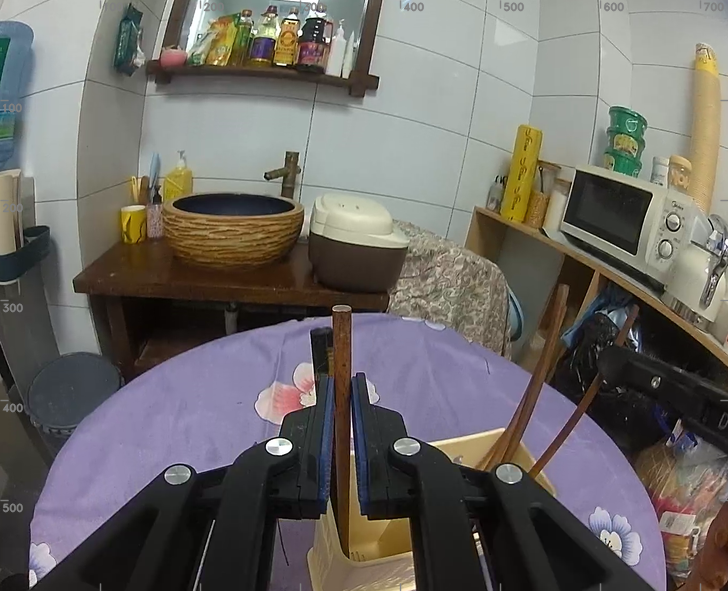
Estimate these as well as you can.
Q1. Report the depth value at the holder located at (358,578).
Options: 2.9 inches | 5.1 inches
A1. 5.1 inches

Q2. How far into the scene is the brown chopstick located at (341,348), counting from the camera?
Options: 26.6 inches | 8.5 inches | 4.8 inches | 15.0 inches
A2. 4.8 inches

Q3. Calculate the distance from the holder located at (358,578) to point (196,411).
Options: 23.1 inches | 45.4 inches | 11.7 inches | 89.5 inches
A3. 11.7 inches

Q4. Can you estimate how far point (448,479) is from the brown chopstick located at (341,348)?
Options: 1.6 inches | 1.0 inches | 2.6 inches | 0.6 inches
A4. 2.6 inches

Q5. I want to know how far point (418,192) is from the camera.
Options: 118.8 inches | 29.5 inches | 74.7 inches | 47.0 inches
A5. 47.0 inches

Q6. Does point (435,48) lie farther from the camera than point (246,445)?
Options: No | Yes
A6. Yes

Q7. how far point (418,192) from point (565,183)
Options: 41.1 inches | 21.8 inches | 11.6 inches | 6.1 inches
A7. 21.8 inches

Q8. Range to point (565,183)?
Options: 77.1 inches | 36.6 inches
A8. 36.6 inches

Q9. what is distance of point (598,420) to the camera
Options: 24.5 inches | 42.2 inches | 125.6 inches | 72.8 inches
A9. 24.5 inches

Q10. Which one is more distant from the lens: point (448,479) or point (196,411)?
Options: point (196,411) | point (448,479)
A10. point (196,411)

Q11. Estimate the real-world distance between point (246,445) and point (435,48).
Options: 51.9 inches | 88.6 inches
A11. 51.9 inches

